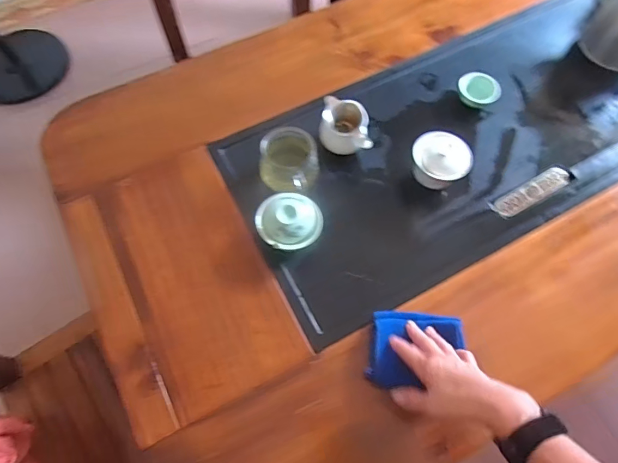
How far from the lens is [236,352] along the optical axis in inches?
23.03

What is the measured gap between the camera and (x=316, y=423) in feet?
1.84

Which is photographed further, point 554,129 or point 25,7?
point 25,7

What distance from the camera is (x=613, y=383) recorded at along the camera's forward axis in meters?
1.16

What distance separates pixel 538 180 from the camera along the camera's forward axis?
0.71 metres

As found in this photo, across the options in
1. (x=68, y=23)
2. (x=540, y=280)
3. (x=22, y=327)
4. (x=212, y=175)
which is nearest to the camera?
(x=540, y=280)

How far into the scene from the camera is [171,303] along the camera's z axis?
1.988 feet

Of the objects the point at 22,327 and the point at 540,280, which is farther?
the point at 22,327

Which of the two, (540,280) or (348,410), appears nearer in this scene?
(348,410)

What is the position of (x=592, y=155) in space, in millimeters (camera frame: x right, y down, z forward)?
(481, -129, 715)

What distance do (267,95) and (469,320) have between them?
0.52 metres

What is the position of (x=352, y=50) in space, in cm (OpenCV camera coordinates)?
(8.3, -34.6, 80.9)

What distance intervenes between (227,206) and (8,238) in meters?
1.19

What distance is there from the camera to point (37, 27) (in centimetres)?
150.3

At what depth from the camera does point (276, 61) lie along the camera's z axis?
0.79 meters

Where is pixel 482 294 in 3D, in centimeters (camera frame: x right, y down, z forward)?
(25.4, 9.3, 61.9)

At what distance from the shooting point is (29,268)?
146.9 centimetres

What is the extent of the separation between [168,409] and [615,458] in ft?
4.04

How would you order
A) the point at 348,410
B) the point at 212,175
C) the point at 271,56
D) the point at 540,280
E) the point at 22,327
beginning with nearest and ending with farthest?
the point at 348,410, the point at 540,280, the point at 212,175, the point at 271,56, the point at 22,327

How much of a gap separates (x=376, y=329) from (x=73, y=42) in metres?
1.65

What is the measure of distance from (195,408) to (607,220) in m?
0.68

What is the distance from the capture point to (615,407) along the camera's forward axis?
1.15m

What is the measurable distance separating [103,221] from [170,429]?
322mm
